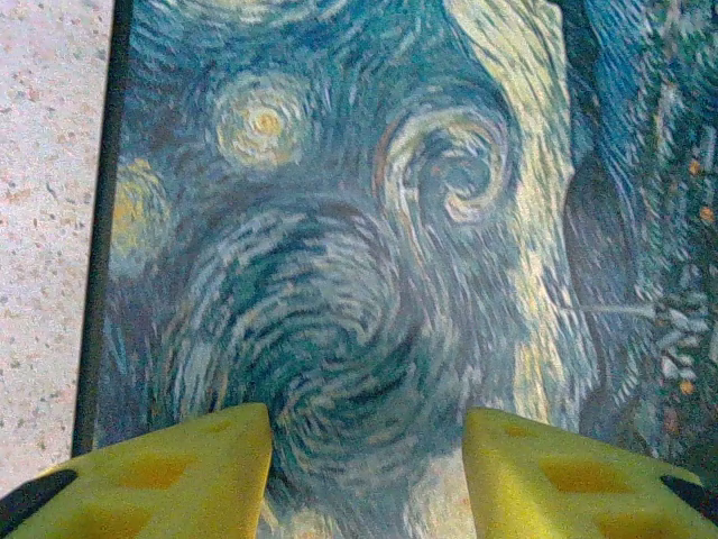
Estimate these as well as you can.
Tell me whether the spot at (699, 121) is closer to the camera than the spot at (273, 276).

No.

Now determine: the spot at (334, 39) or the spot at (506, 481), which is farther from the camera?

The spot at (334, 39) is farther.

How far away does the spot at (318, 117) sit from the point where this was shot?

It's about 95 millimetres away.

